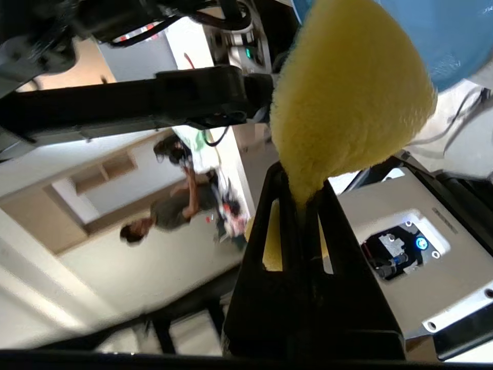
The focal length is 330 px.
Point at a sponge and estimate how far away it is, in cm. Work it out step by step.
Pixel: (355, 103)
Opposite edges: (271, 125), (412, 45)
Size in pixels = √((412 − 271)² + (125 − 45)²) = 162 px
Actual size ≈ 4.8 cm
Depth = focal length × actual size / size in pixels = 330 × 4.8 / 162 = 9.8 cm
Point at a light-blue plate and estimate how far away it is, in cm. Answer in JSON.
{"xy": [453, 27], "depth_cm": 25.9}
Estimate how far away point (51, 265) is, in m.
3.150
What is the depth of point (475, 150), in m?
1.038
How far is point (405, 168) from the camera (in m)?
0.468
